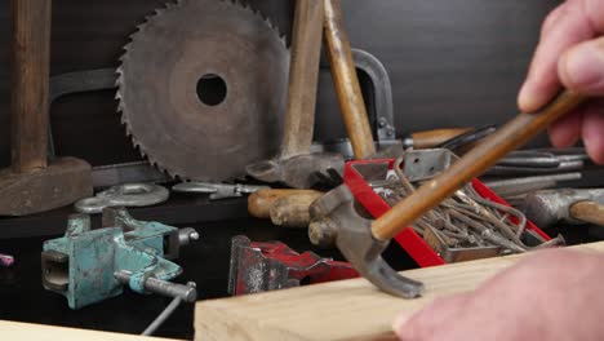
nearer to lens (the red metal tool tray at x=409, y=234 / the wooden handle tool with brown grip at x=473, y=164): wooden handle tool with brown grip
